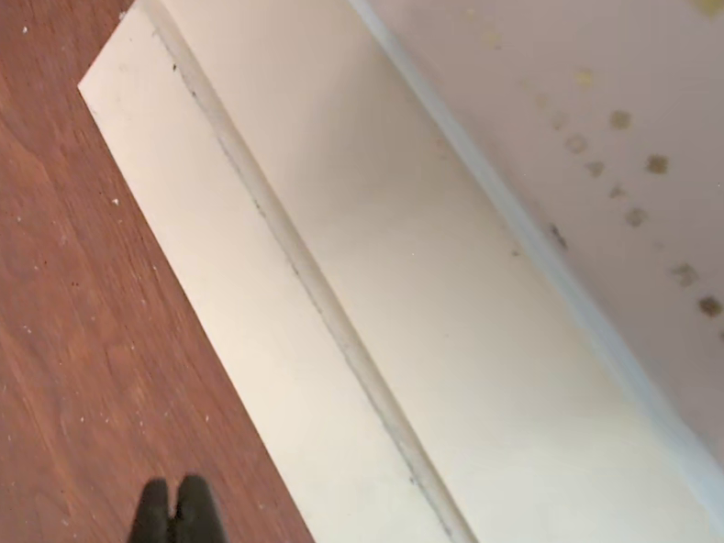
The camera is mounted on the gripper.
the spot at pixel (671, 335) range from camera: 10.7 cm
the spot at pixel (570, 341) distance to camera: 11.3 cm
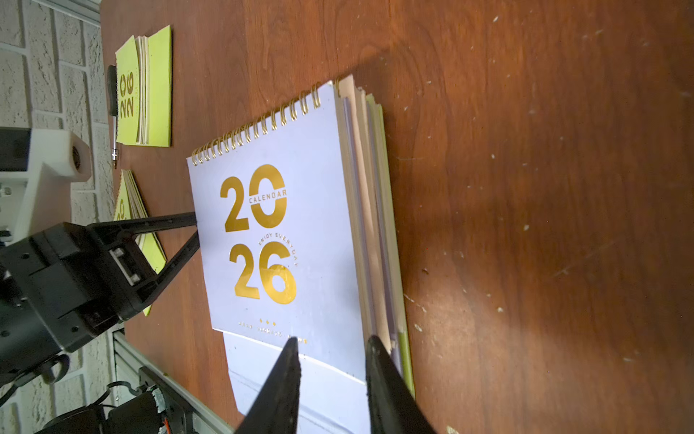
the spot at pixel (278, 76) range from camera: 20.6 cm
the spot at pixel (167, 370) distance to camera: 38.4 cm
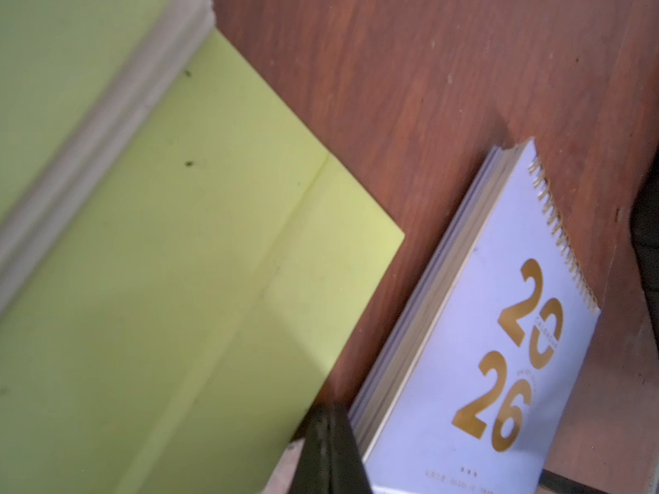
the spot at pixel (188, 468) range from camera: 7.6 cm
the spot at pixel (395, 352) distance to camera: 10.4 cm
